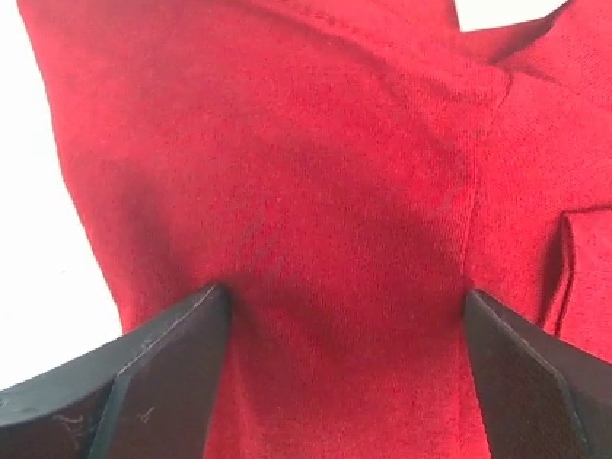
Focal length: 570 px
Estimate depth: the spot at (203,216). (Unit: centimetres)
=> It's about 14.3 centimetres away.
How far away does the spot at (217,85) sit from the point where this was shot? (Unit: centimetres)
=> 13.6 centimetres from the camera.
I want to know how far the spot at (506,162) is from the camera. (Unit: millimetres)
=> Somewhere near 138 millimetres.
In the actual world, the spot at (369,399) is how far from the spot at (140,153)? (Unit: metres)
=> It's about 0.085 metres.
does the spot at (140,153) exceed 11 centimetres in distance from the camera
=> yes
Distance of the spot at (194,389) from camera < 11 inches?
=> yes
